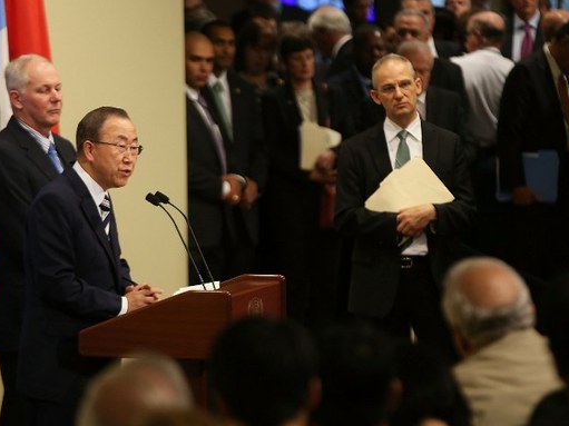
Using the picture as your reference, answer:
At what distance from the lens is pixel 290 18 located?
72.8 ft

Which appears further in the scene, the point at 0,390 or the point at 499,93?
the point at 499,93

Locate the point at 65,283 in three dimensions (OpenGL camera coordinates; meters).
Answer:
(-0.74, -0.24, -9.44)

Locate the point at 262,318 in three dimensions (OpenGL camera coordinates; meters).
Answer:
(-0.04, -0.21, -5.46)

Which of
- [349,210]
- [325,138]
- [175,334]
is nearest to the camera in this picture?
[175,334]

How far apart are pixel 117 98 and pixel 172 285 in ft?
4.06

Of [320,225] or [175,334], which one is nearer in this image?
[175,334]

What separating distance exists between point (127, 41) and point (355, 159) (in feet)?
6.59

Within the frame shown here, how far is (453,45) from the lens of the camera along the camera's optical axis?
703 inches

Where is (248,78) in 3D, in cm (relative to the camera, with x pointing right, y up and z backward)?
(-21, 80, -1667)

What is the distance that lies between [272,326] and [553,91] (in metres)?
10.7

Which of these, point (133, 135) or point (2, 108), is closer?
point (133, 135)

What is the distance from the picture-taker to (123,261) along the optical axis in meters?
10.5

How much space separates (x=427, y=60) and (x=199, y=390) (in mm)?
5816

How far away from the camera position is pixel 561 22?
658 inches

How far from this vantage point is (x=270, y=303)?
10.3m

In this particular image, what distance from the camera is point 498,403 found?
6.69 metres

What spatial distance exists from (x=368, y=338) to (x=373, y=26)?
1120cm

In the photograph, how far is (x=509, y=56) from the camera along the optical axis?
1882 centimetres

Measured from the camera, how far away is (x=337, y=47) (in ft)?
58.5

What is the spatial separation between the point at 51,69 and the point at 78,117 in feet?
5.68

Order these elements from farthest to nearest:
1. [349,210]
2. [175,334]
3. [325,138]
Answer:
[325,138], [349,210], [175,334]

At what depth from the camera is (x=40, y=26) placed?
41.0ft
